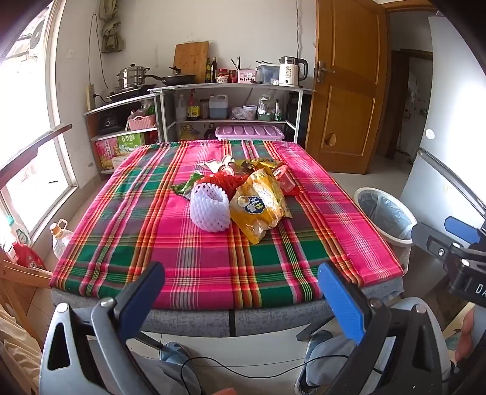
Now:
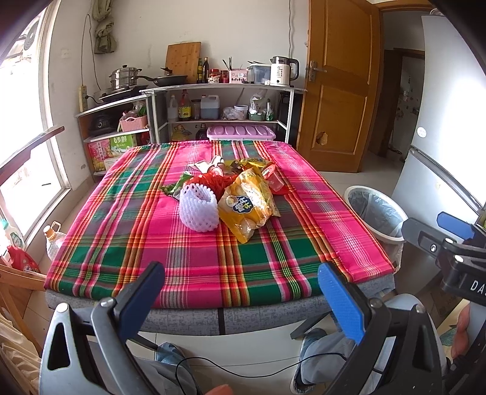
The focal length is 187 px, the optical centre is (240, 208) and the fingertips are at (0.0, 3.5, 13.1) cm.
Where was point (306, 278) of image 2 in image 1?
[318, 280]
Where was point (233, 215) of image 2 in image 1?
[244, 216]
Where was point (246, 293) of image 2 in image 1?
[258, 295]
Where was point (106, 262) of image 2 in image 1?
[114, 262]
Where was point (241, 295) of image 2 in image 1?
[252, 297]
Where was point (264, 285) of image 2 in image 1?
[276, 287]
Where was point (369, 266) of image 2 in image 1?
[379, 269]
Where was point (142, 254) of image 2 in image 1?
[151, 254]
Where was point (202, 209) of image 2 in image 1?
[213, 209]
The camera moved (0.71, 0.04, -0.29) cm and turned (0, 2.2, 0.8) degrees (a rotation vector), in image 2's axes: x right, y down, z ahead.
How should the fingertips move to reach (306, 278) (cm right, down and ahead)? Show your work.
Match in image 1: (318, 280)
Lens distortion: too large to triangulate
Depth ≈ 21.6 cm
Right of the camera ≈ 8.5 cm
Down from the camera ≈ 8.8 cm
Offset = (right, down, depth) − fingertips = (8.5, 8.8, 21.6) − (0.0, 3.5, 13.1) = (8.5, 5.3, 8.5) cm
Would the fingertips close on that exact spot? no
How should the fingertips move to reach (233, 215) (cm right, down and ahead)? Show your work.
Match in image 1: (244, 216)
Lens distortion: small
Corrected for the turn = (244, 216) rotated by (0, -2.2, -0.8) degrees = (237, 216)
Disparity in x = 237 − 233 = 4 px, too small to triangulate
Depth ≈ 29.5 cm
Right of the camera = (x − centre x) × depth ÷ focal length = (233 − 240) × 29.5 ÷ 187 = -1.1 cm
Down from the camera = (y − centre y) × depth ÷ focal length = (215 − 208) × 29.5 ÷ 187 = 1.1 cm
Offset = (right, down, depth) − fingertips = (-1.1, 1.1, 29.5) − (0.0, 3.5, 13.1) = (-1.1, -2.4, 16.4) cm
Would the fingertips close on that exact spot? no
